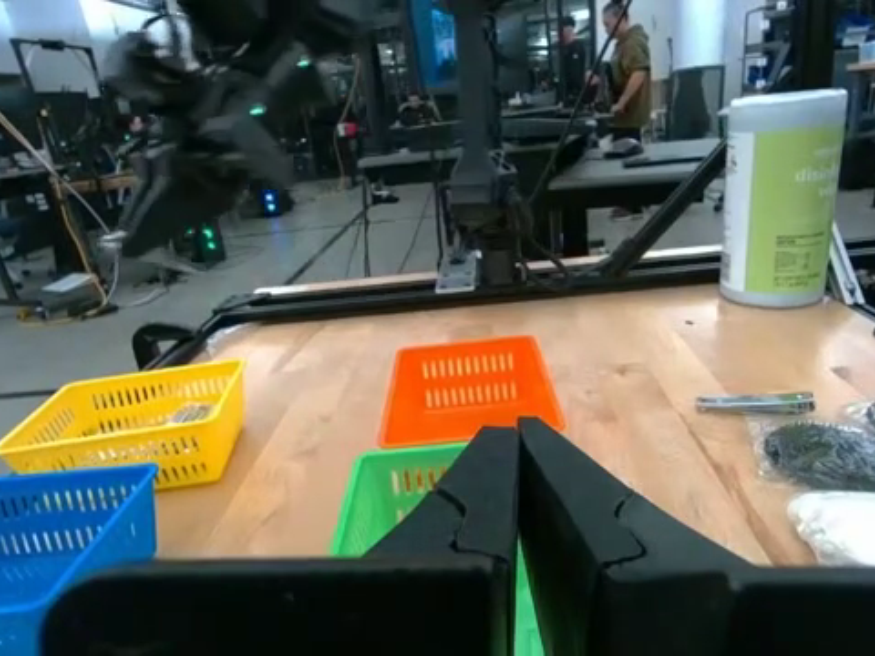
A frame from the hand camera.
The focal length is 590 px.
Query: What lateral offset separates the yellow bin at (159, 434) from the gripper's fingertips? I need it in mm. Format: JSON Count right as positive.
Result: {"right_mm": -216}
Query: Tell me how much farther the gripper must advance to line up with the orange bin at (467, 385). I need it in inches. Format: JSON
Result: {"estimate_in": 13.7}
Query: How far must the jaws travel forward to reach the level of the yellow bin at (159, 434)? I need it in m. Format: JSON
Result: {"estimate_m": 0.257}
